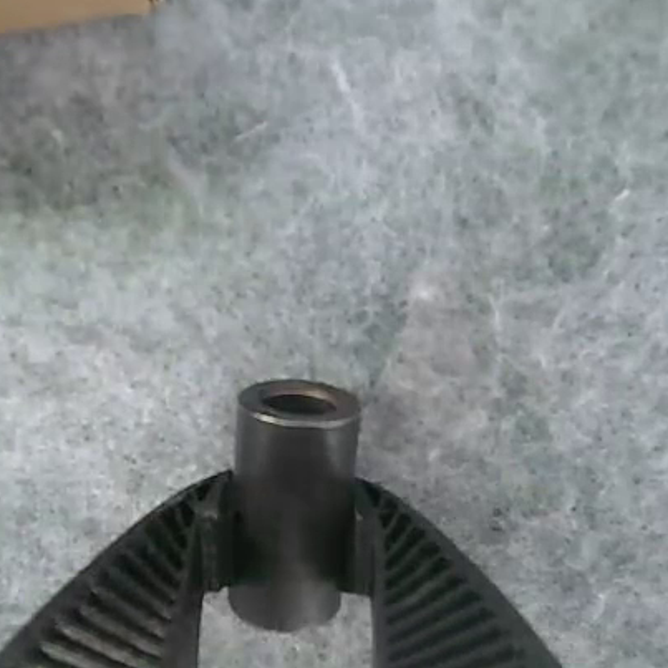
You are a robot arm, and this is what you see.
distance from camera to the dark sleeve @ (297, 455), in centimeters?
Approximately 10.7cm
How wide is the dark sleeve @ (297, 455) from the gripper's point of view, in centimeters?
Approximately 1.9cm
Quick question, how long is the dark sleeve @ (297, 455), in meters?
Approximately 0.039m
